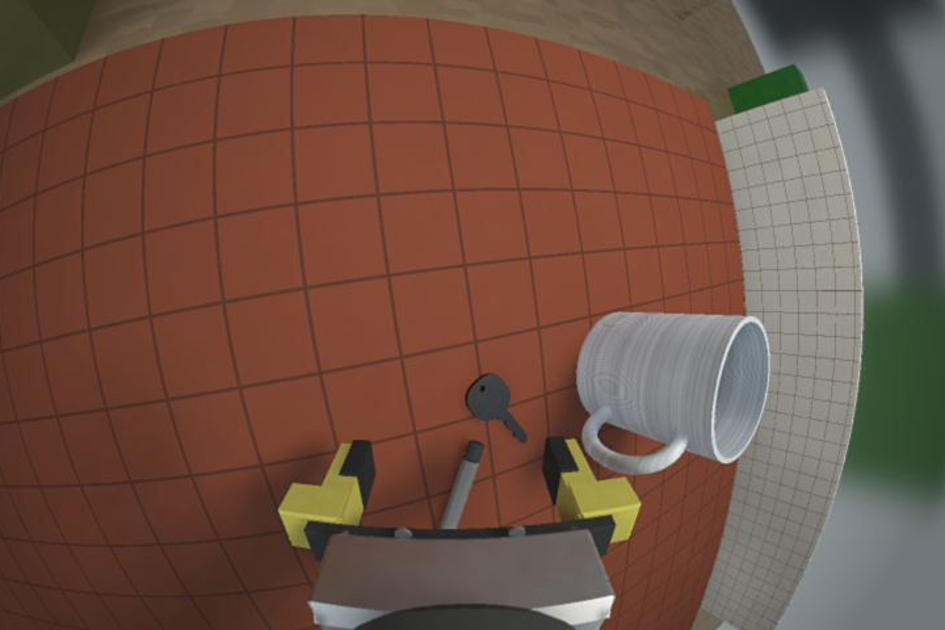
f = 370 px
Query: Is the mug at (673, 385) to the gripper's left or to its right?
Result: right
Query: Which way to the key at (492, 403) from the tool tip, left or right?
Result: right
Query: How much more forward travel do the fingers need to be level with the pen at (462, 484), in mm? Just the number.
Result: 42
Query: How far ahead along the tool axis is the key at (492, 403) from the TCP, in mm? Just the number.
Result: 66
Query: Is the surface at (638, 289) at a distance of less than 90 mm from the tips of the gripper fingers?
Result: No.
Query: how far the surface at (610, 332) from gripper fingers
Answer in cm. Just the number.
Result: 13.7
